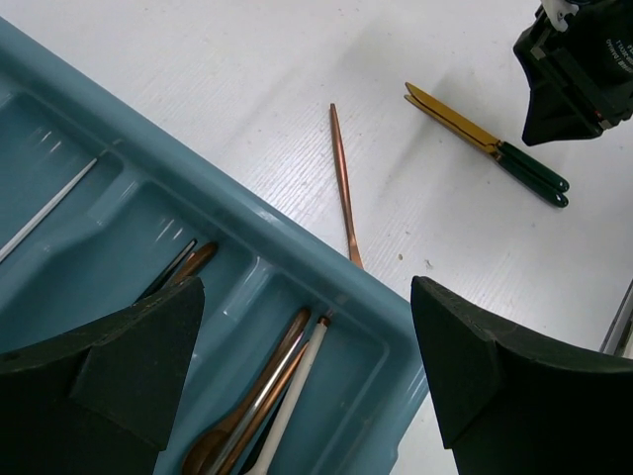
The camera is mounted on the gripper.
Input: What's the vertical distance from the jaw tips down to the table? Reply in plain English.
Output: To bring its tips level with the table, the hand must descend 191 millimetres.
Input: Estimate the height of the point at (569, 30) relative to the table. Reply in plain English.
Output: The point at (569, 30) is 138 millimetres above the table.
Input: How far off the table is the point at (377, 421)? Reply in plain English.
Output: The point at (377, 421) is 83 millimetres above the table.
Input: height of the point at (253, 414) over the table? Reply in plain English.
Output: Relative to the table, the height of the point at (253, 414) is 18 millimetres.
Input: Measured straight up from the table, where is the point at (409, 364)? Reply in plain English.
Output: The point at (409, 364) is 85 millimetres above the table.
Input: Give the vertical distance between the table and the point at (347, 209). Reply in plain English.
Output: The point at (347, 209) is 0 millimetres above the table.
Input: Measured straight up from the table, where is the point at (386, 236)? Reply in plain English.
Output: Relative to the table, the height of the point at (386, 236) is 0 millimetres.
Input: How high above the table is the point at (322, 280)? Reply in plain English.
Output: The point at (322, 280) is 74 millimetres above the table.
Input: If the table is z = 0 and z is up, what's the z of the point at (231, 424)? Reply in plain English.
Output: The point at (231, 424) is 16 millimetres above the table.
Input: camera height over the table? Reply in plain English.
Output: The lens's height over the table is 340 millimetres.
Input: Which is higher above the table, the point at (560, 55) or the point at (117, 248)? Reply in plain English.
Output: The one that's higher is the point at (560, 55).
